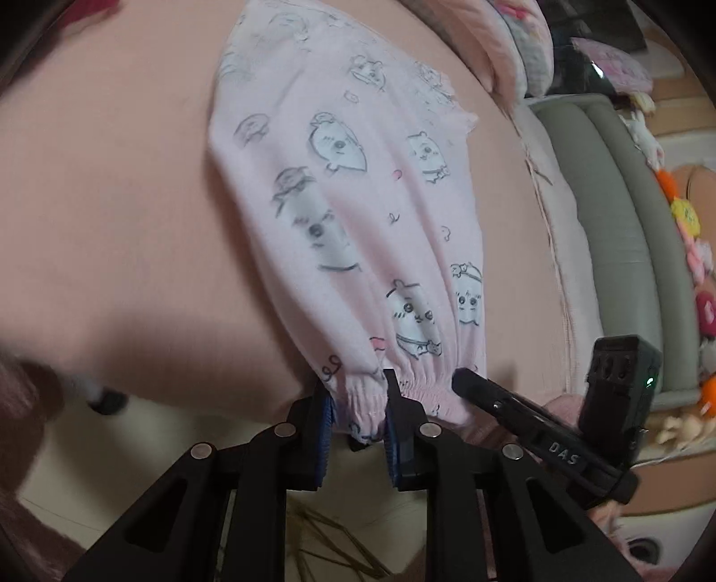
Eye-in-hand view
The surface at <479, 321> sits 6.8 inches from the camera.
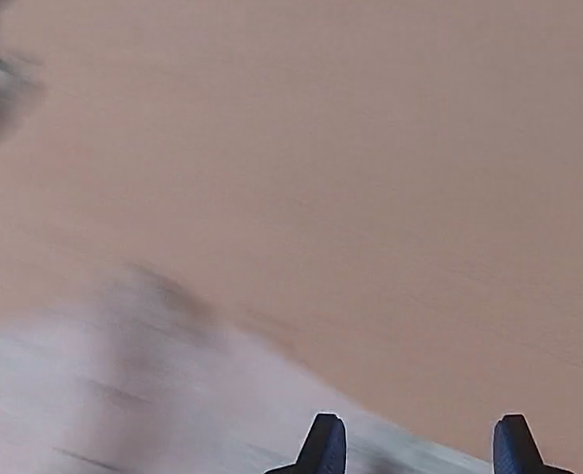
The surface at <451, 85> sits 10.0 inches from the camera.
